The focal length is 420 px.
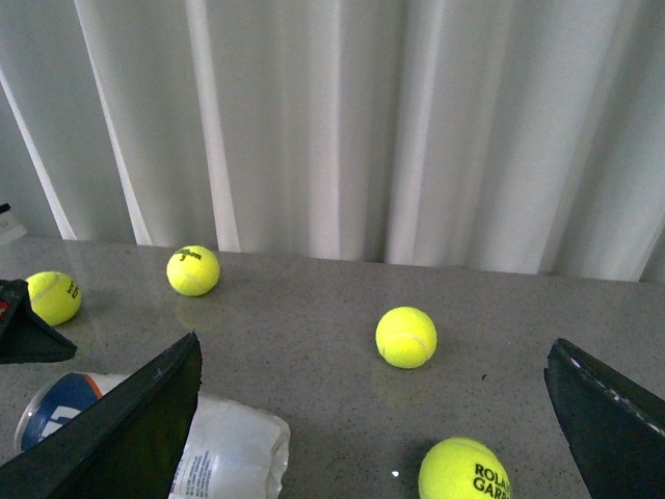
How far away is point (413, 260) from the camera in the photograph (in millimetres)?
659

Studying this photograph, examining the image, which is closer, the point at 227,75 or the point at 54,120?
the point at 227,75

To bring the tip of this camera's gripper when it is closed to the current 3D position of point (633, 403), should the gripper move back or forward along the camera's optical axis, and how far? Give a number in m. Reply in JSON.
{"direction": "back", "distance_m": 0.026}

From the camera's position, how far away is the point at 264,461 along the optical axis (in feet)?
0.959

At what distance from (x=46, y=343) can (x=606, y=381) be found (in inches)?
14.64

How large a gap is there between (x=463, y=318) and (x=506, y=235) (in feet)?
0.556

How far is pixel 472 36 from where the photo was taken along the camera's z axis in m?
0.493

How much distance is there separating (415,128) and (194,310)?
38.1 centimetres

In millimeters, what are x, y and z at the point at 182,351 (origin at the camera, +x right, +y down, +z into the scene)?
(-33, 21, 90)

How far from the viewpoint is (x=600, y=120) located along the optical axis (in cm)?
55.5

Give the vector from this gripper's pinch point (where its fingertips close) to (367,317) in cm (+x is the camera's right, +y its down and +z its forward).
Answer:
(3.7, 6.0, 44.5)

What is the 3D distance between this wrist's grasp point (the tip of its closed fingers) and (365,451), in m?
0.318

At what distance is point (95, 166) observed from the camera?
650 mm

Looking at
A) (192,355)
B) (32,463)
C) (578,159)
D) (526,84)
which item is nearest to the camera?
(32,463)

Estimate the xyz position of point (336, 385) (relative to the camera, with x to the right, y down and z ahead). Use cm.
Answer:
(0.4, 14.0, 44.4)

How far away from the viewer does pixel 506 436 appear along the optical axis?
0.392 m

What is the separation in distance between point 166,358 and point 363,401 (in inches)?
14.50

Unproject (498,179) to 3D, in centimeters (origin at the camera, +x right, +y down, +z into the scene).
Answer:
(23.9, -10.9, 59.7)

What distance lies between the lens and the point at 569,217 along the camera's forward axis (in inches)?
25.07

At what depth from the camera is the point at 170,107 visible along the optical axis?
595 millimetres

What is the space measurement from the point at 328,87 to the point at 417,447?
43.0cm

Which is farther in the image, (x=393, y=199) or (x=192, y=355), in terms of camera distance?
(x=393, y=199)

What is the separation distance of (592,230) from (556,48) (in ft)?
0.939

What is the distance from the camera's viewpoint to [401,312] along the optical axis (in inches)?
17.80

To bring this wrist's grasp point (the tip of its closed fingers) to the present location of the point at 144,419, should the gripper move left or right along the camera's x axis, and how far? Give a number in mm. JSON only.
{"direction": "left", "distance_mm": 42}

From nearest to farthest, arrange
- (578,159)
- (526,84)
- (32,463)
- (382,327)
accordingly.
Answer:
(32,463)
(382,327)
(526,84)
(578,159)

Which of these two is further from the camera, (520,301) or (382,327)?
(520,301)
